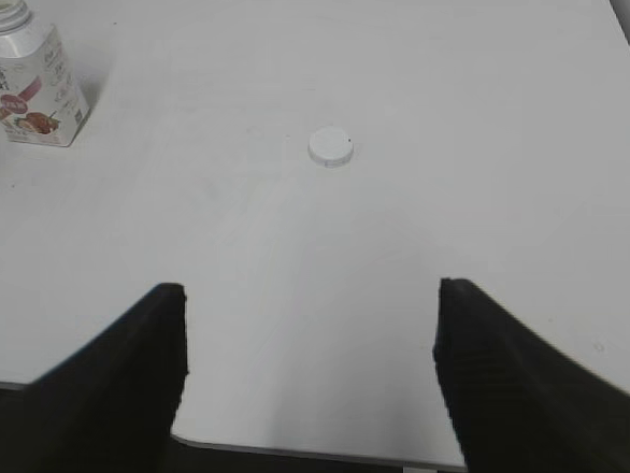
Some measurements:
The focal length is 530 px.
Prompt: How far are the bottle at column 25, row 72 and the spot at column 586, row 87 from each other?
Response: 50.8 centimeters

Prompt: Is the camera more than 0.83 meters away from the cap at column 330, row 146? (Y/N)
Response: N

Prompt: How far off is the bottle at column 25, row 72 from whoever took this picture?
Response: 39.7 centimeters

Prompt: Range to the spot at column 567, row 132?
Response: 48.7 centimeters

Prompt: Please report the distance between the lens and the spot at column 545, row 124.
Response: 49.3 centimeters

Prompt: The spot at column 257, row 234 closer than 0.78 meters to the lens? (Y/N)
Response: Y

